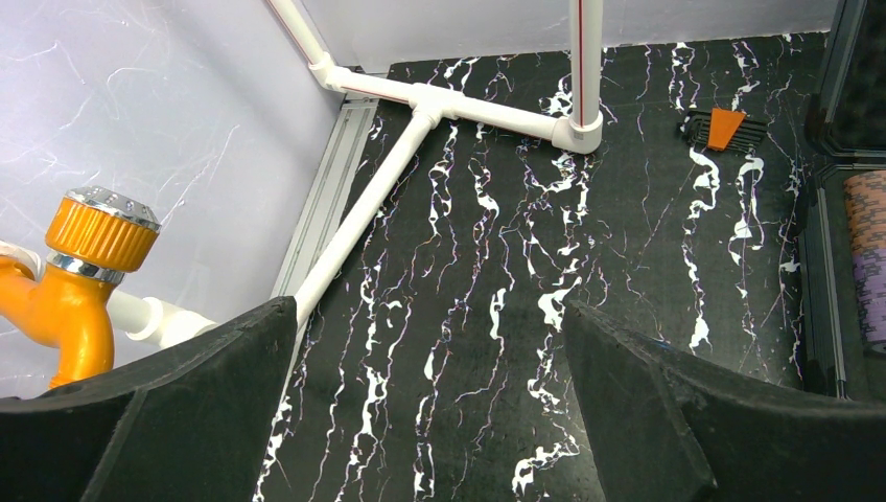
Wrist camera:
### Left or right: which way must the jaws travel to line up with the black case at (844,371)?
right

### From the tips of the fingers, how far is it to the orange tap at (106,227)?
14 centimeters

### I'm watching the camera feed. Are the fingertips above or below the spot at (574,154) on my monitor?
below

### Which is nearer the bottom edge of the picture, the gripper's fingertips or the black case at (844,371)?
the black case at (844,371)

